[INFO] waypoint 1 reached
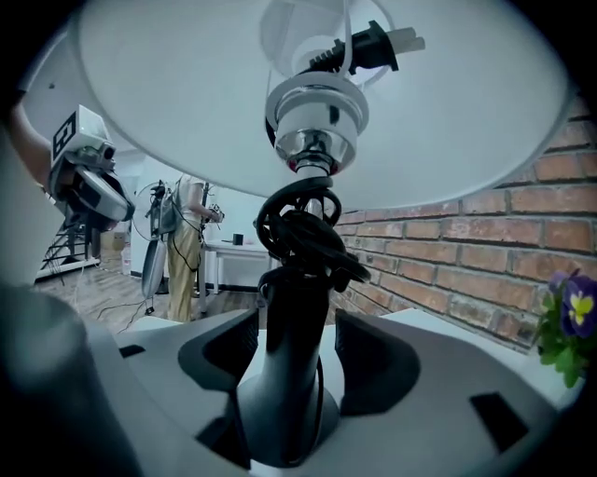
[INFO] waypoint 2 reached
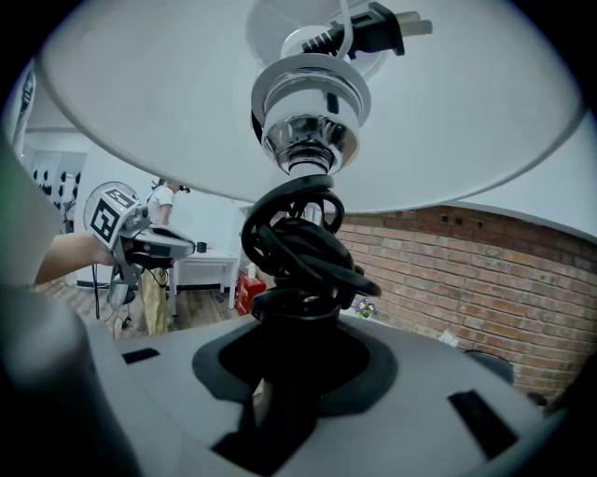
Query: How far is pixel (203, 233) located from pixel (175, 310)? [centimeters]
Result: It's about 109.1 cm.
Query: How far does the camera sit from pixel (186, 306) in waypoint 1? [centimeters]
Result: Approximately 85.3 cm.
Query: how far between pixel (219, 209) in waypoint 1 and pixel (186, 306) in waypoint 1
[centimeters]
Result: I'd say 83.2 cm.
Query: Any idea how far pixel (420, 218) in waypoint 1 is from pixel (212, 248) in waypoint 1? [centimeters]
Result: About 143.7 cm.
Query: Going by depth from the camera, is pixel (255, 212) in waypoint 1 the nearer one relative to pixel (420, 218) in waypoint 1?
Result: no
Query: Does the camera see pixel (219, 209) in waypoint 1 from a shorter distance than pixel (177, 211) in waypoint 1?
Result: no
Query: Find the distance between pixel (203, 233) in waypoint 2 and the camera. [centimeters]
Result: Looks like 180.2 cm.
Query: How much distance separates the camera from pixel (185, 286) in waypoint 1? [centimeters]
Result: About 84.5 cm.
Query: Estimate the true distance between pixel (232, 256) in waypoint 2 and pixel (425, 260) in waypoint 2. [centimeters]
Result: Best guess: 179.5 cm.
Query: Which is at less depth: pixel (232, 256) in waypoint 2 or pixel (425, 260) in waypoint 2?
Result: Pixel (425, 260) in waypoint 2 sits closer.
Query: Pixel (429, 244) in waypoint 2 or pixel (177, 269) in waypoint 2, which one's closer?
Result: Pixel (429, 244) in waypoint 2, it seems.
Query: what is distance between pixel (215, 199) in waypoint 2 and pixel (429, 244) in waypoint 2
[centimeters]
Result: roughly 236.1 cm
